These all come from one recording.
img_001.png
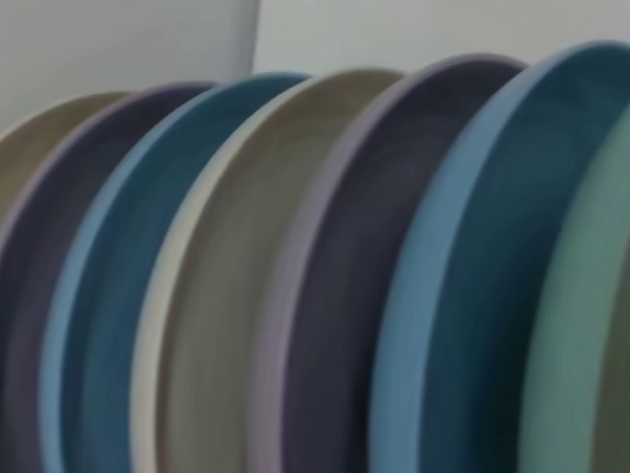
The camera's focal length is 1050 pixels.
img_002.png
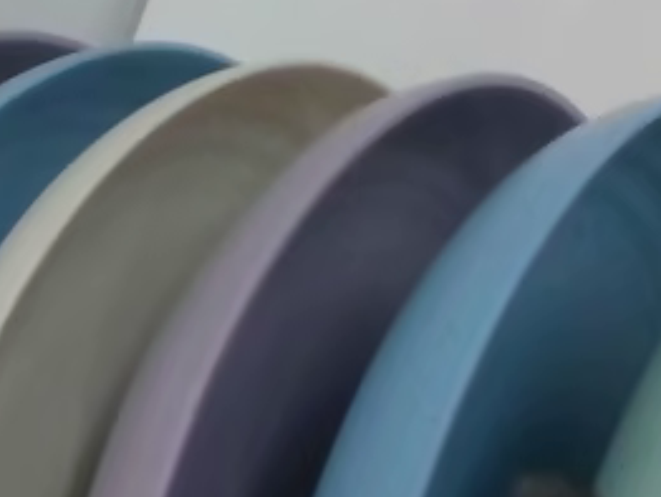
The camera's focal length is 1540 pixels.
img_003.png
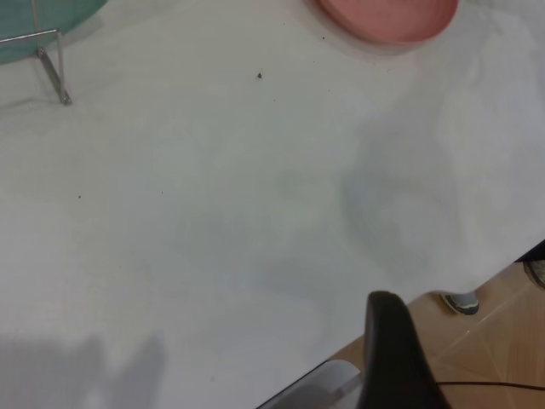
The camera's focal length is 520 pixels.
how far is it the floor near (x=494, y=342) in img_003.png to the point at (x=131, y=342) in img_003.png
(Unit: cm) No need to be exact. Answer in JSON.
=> {"answer_cm": 131}
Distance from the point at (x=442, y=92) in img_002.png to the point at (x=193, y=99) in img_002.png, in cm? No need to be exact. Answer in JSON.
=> {"answer_cm": 4}
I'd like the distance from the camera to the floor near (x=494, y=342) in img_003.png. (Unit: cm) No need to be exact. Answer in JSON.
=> {"answer_cm": 144}
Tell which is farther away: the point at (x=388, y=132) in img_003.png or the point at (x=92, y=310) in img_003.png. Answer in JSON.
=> {"answer": "point at (x=388, y=132) in img_003.png"}
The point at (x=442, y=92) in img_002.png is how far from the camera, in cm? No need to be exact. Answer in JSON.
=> {"answer_cm": 26}
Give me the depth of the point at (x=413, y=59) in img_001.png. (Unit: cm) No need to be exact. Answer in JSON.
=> {"answer_cm": 47}
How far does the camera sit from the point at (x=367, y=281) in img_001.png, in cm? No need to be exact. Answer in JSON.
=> {"answer_cm": 26}
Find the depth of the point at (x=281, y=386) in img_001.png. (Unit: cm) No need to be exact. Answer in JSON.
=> {"answer_cm": 24}
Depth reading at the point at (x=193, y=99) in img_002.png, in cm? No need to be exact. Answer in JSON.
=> {"answer_cm": 27}
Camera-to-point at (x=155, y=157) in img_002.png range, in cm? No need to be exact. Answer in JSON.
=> {"answer_cm": 26}
